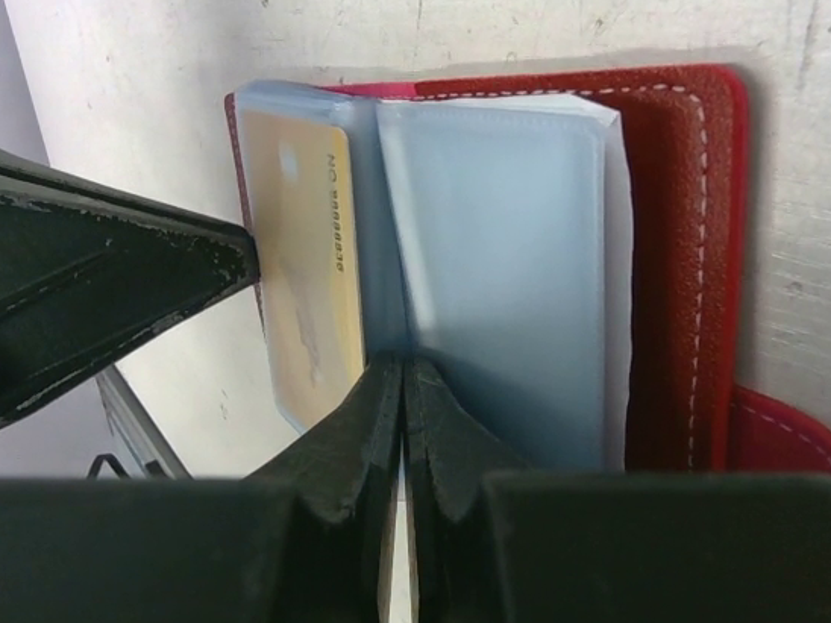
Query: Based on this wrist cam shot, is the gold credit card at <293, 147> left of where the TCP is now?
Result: Yes.
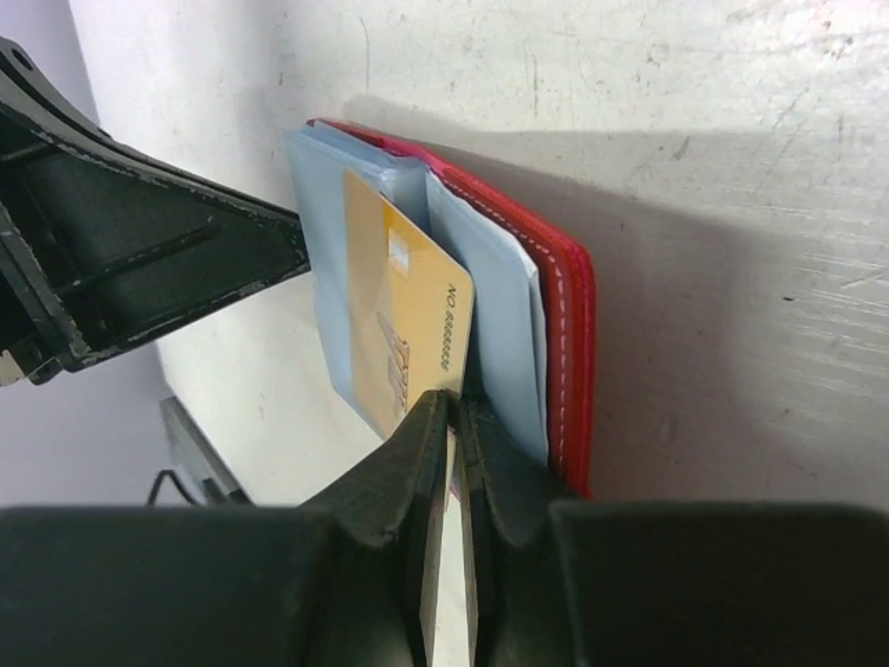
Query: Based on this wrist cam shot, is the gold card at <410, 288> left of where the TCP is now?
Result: Yes.
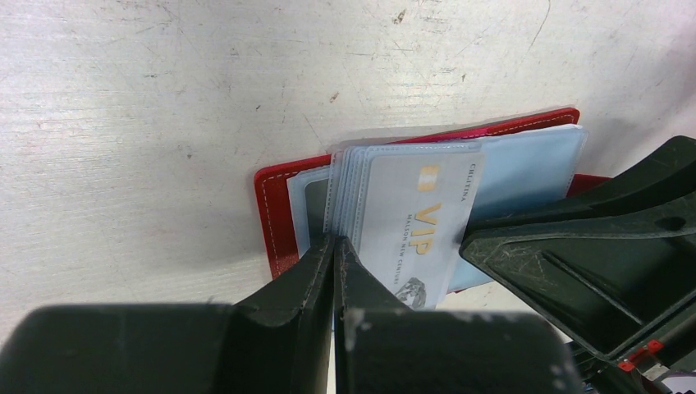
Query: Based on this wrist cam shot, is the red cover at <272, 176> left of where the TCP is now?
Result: Yes.
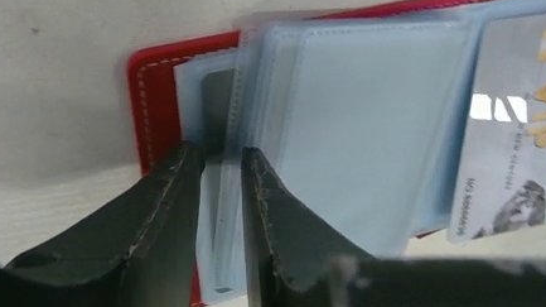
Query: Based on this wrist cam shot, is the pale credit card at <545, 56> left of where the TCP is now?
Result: No.
